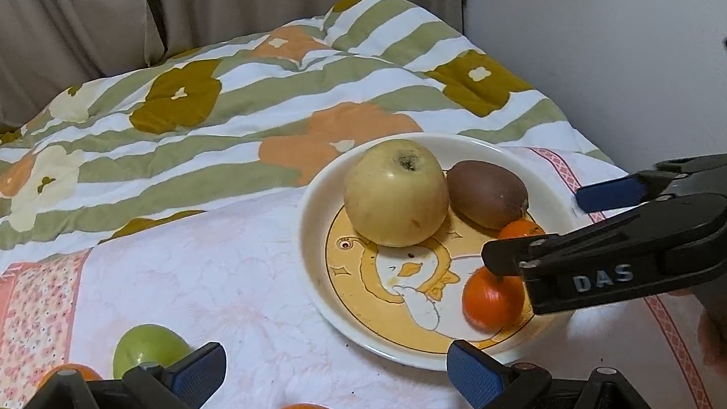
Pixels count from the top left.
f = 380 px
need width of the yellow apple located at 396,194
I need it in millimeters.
68 mm

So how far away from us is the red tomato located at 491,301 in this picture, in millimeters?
201 mm

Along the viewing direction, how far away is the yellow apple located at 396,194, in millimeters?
224 mm

